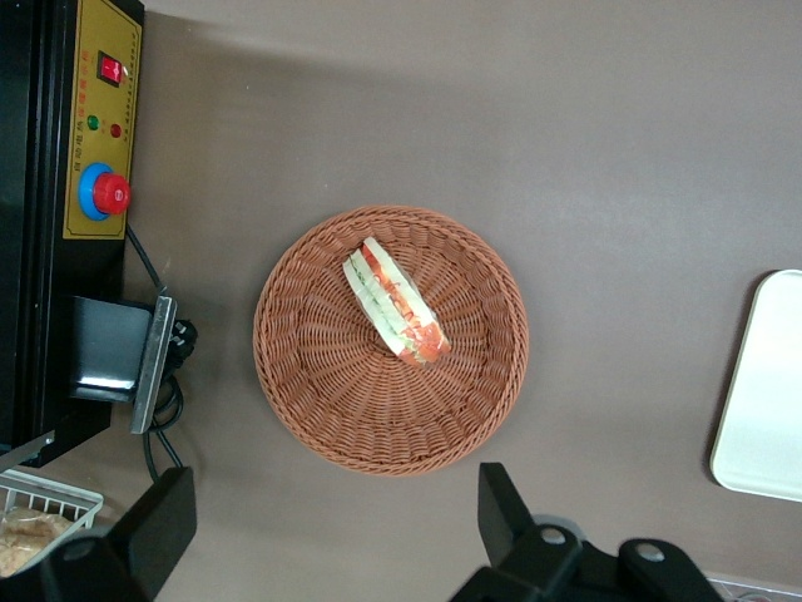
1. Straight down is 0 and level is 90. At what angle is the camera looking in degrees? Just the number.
7
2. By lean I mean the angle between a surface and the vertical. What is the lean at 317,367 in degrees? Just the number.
87
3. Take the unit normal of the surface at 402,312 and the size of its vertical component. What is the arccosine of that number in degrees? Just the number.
24
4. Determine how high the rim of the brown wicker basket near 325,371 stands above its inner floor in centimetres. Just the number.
4.6
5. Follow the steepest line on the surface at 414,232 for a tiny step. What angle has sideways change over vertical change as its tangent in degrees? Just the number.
29
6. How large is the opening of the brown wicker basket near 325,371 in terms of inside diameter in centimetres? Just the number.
27.3
